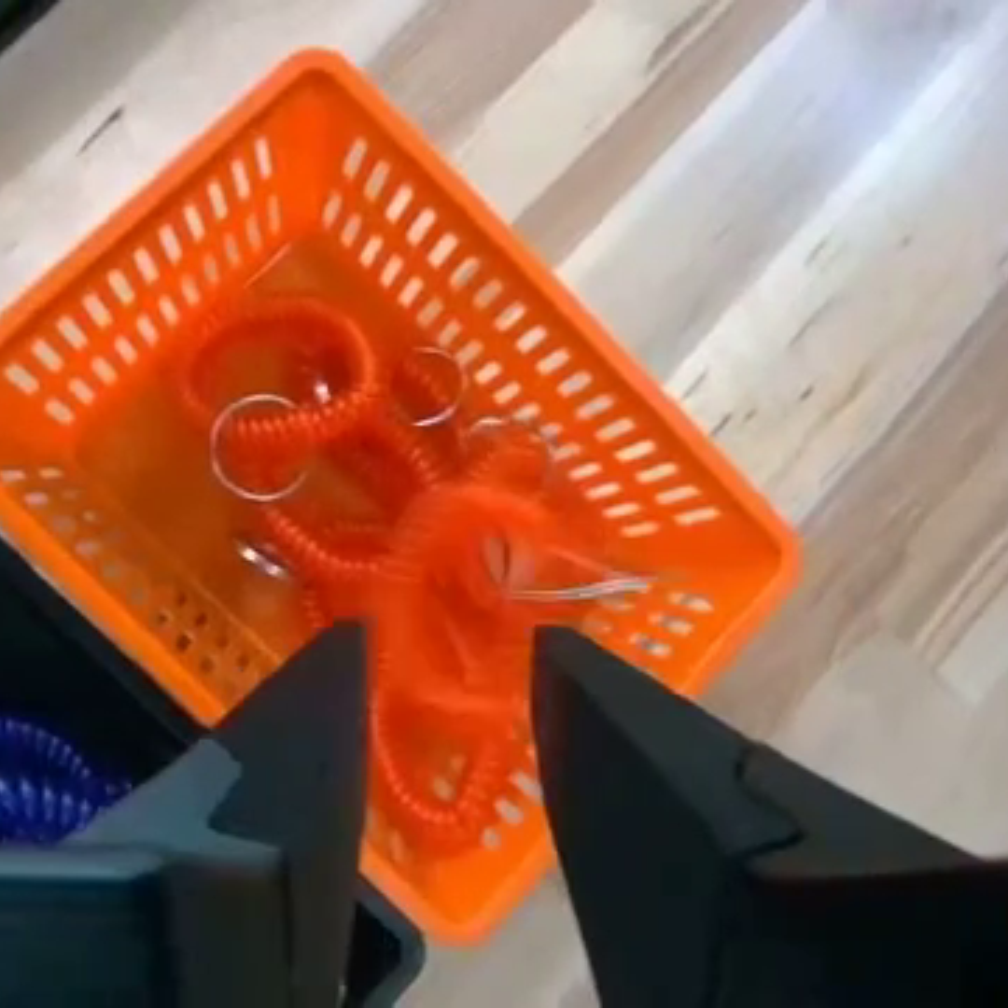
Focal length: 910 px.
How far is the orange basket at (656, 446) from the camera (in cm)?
18.5
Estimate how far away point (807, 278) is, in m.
0.266
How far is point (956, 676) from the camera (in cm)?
26.4
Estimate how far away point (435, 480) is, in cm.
21.8
